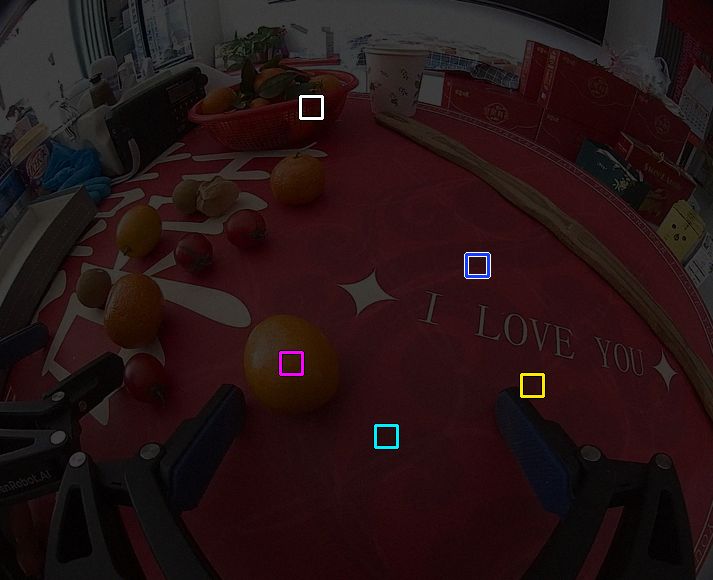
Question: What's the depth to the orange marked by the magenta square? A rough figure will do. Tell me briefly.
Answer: Looks like 9 centimeters.

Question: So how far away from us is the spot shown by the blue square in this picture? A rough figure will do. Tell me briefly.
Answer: Looks like 16 centimeters.

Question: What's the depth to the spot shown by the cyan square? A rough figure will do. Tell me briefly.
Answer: 10 centimeters from the camera.

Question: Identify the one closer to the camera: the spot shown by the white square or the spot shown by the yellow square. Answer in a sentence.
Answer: The spot shown by the yellow square is in front.

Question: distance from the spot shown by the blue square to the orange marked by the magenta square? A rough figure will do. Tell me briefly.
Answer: About 11 centimeters.

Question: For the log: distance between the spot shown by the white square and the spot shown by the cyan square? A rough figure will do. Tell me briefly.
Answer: 24 centimeters

